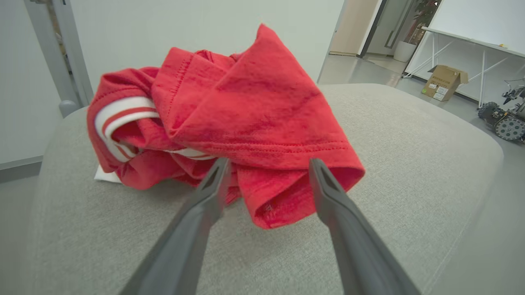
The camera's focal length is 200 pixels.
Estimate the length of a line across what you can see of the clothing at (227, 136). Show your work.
Real size ≈ 18.7 cm
Edges: (119, 179), (324, 99)
Size in pixels = √((324 − 119)² + (179 − 99)²) = 220 px
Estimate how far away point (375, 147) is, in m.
0.36
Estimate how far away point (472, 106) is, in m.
2.36
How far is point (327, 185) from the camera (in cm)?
8.9
